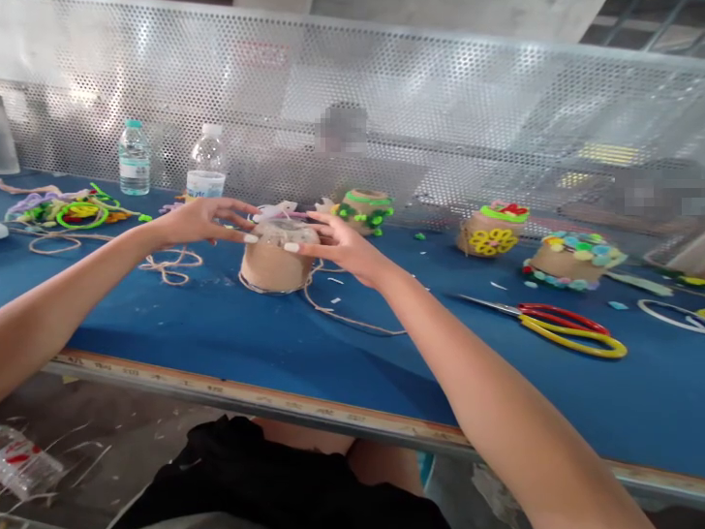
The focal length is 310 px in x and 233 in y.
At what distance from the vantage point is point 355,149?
123.6 cm

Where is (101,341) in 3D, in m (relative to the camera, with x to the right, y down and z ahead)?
(-0.226, 0.096, 0.242)

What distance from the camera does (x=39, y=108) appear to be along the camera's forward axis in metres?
0.513

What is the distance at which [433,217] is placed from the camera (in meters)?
0.961

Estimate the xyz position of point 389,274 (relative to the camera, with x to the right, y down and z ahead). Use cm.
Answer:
(3.4, 1.1, 34.4)

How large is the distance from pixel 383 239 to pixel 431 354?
45.3 cm

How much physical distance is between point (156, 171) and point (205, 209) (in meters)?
0.532

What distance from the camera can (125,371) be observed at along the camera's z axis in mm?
245

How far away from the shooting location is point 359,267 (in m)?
0.343

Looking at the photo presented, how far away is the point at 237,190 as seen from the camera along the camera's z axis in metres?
0.828

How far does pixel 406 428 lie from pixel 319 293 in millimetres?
202

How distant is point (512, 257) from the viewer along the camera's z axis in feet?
2.586

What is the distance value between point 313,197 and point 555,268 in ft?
1.703

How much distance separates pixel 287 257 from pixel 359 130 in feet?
3.758

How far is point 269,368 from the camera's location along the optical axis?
0.286 m

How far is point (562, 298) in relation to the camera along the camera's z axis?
65.5 centimetres

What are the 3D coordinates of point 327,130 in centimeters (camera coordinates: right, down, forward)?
(-9.1, -71.3, 118.8)

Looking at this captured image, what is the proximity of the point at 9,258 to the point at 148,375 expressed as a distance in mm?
295
